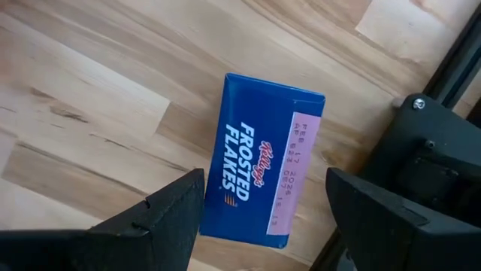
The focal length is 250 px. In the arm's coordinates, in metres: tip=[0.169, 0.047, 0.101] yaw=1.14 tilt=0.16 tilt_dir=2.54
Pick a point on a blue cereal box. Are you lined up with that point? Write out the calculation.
Blue cereal box: at (271, 111)
Going straight down, the gripper lands at: (269, 177)
Gap right in the image ≈ 0.000 m
Gap up in the image ≈ 0.030 m
Image right, in the arm's axes = (cos(yaw), sin(yaw)) = (cos(1.14), sin(1.14)) = (0.418, 0.909)
Image up, in the arm's axes = (-sin(yaw), cos(yaw)) = (-0.909, 0.418)
Move = gap right × image right + gap up × image up = 0.000 × (0.418, 0.909) + 0.030 × (-0.909, 0.418) = (-0.027, 0.013) m
Target = tip + move = (0.169, 0.047) + (-0.027, 0.013) = (0.142, 0.060) m
Distance to move = √((-0.027)² + 0.013²) = 0.030 m
Lined up (within 0.02 m)? 0.030 ≥ 0.02, so no
